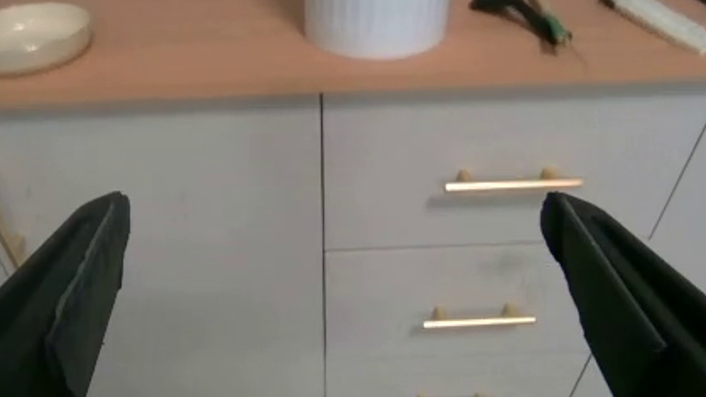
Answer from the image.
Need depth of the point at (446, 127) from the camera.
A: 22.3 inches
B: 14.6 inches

A

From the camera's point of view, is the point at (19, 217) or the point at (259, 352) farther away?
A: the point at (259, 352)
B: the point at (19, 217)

A

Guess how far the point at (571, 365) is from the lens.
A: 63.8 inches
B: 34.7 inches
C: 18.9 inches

B

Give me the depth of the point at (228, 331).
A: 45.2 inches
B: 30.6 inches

B

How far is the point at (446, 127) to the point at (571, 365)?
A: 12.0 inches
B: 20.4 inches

B

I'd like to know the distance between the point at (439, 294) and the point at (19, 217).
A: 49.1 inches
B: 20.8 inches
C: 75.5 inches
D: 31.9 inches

B

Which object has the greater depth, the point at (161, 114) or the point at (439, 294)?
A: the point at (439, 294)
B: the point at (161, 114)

A

